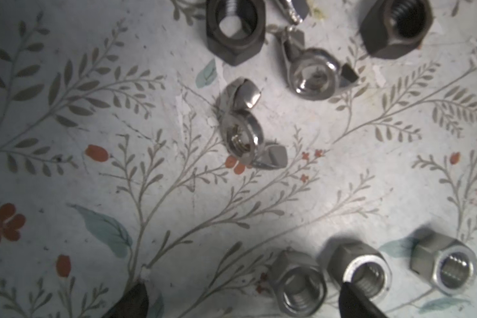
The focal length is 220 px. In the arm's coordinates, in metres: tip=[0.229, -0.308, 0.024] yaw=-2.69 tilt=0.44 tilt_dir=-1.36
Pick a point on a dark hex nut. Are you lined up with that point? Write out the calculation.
Dark hex nut: pixel (233, 0)
Where the gripper would land: (240, 283)
Gap right in the image ≈ -0.004 m
Gap up in the image ≈ 0.113 m
Image right, in the arm's axes = (cos(yaw), sin(yaw)) = (cos(-2.69), sin(-2.69)) = (-0.900, -0.436)
Image up, in the arm's axes = (-sin(yaw), cos(yaw)) = (0.436, -0.900)
Move = gap right × image right + gap up × image up = -0.004 × (-0.900, -0.436) + 0.113 × (0.436, -0.900) = (0.053, -0.100) m
Goal = tip + move = (0.229, -0.308) + (0.053, -0.100) = (0.282, -0.408) m
Distance to move = √(0.053² + (-0.100)²) = 0.113 m
Lined up (within 0.02 m)? 0.113 ≥ 0.02, so no
